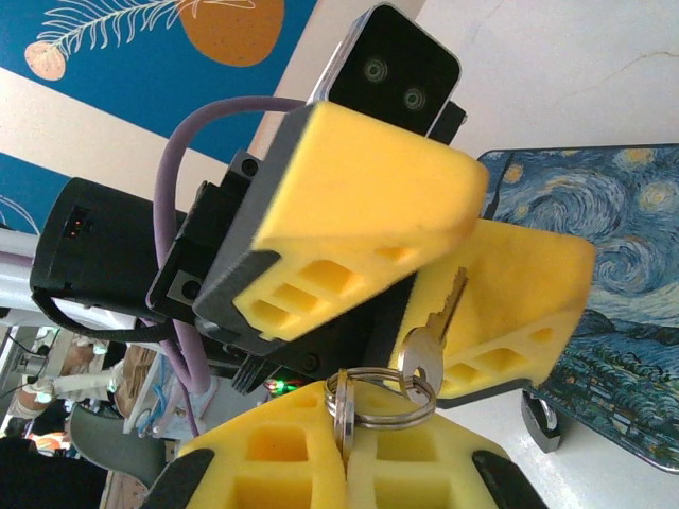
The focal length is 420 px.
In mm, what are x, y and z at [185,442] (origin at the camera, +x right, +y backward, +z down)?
(-308, -843, 388)

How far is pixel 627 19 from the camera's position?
30.9 cm

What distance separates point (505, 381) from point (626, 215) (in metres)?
0.134

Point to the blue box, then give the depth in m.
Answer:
[605,298], 0.185 m

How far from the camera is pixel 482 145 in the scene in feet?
1.317

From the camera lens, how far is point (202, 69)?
633 millimetres

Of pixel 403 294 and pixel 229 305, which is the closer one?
pixel 229 305

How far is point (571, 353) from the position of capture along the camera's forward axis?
0.190m

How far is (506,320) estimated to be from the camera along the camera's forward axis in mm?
89

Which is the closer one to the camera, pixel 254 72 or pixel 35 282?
pixel 35 282

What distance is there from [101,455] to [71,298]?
1098 millimetres

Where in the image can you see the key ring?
(366, 385)

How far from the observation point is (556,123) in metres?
0.334

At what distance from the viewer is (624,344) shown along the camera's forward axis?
0.567 feet

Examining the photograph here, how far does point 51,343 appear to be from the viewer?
87.5 centimetres

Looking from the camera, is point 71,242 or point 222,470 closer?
point 222,470

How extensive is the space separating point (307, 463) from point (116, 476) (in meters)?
1.277

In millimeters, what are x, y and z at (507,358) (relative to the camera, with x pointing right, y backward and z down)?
(41, -98, 25)

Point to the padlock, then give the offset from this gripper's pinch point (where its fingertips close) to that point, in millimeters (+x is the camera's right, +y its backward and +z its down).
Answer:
[538,419], offset (116, -147, 63)

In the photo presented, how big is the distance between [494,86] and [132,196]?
365 millimetres
